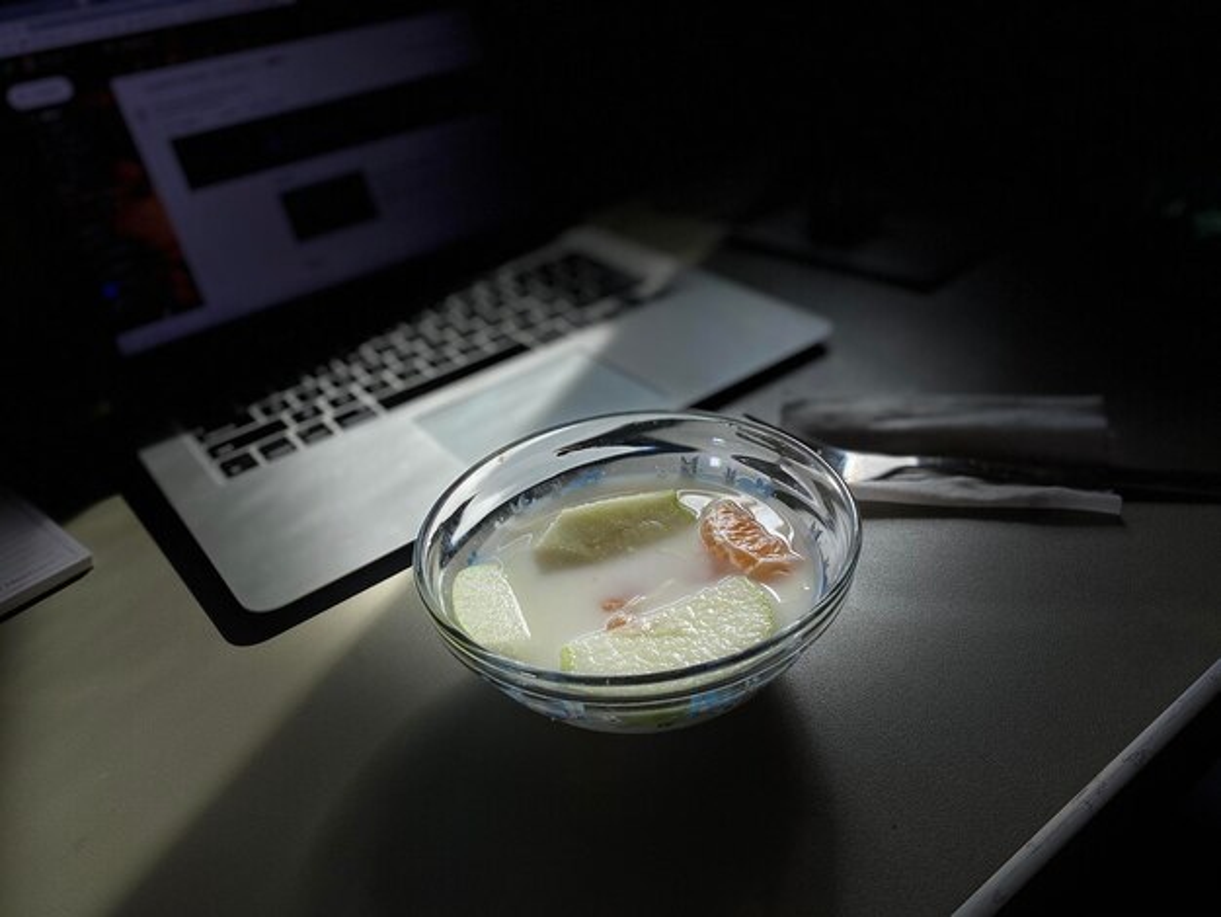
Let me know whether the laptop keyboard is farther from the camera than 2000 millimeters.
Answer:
No
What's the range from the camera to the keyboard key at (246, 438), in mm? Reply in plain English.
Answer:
647 millimeters.
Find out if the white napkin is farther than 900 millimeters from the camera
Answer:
No
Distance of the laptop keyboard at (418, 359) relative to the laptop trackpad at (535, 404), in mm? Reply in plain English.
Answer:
Close to 79 millimeters.
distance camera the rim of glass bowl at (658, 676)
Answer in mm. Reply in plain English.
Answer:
Somewhere near 426 millimeters.
